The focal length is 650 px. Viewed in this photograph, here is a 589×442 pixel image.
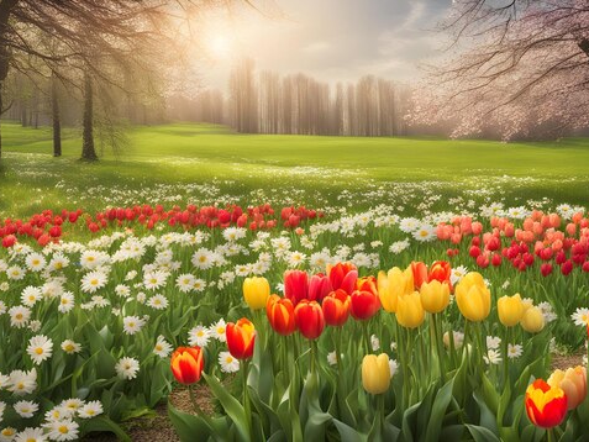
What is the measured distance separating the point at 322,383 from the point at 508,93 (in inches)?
698

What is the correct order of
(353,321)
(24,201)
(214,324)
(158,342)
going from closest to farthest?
1. (353,321)
2. (158,342)
3. (214,324)
4. (24,201)

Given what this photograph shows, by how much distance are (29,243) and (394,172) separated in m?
26.0

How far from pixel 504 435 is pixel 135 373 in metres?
2.10

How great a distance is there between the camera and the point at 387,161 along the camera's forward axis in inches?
1820

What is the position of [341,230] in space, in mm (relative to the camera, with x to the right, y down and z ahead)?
(574, 113, 7907)

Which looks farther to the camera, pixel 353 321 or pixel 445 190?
pixel 445 190

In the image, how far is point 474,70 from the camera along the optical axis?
58.9ft

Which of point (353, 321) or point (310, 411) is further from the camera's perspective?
point (353, 321)

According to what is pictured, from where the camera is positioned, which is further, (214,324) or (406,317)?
(214,324)

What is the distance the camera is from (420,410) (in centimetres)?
243

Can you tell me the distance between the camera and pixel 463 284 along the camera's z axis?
239 centimetres

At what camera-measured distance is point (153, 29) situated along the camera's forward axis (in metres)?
13.0

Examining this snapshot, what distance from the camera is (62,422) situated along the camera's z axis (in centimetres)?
284

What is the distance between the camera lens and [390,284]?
7.95 ft

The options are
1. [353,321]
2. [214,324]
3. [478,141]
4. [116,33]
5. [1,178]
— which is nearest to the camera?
[353,321]

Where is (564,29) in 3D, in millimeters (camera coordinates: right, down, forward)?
(7238, -5139, 17191)

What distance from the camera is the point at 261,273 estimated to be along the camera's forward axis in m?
5.64

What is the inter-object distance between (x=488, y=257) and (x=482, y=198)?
11450 millimetres

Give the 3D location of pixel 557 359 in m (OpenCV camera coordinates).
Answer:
(1.68, 0.89, 4.11)

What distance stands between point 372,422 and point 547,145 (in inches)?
2857

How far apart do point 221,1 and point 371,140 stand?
60.6 m

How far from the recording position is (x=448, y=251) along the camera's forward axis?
5.80 m
